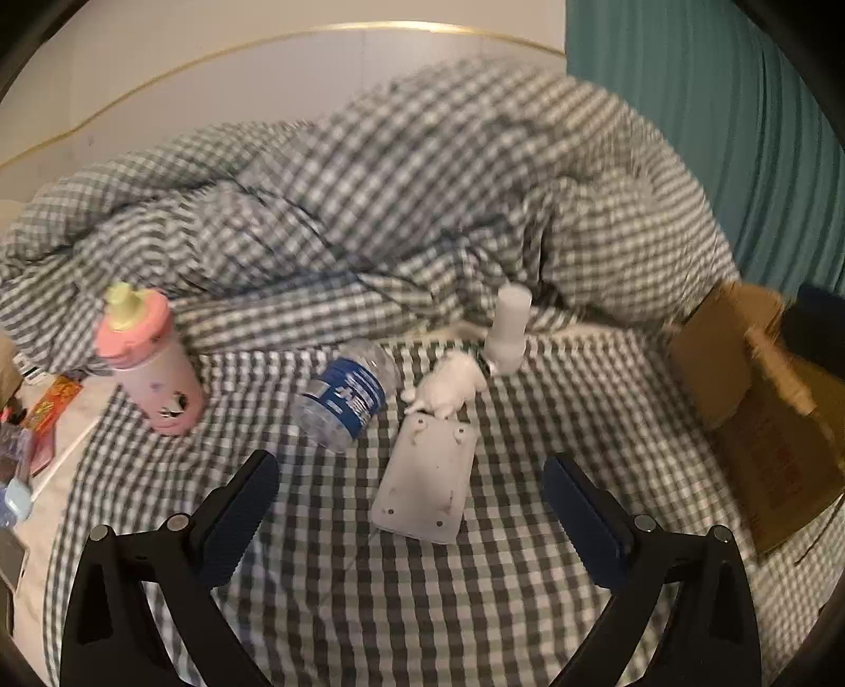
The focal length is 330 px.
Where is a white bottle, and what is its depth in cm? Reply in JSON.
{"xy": [507, 336], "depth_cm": 30.3}
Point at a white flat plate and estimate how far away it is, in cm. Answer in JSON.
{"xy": [425, 479], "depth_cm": 23.3}
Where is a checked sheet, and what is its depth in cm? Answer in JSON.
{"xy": [423, 608], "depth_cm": 17.4}
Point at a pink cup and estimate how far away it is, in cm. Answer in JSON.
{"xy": [151, 360], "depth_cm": 21.7}
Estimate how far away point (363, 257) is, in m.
0.310
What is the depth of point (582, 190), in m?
0.289
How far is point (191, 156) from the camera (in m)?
0.281
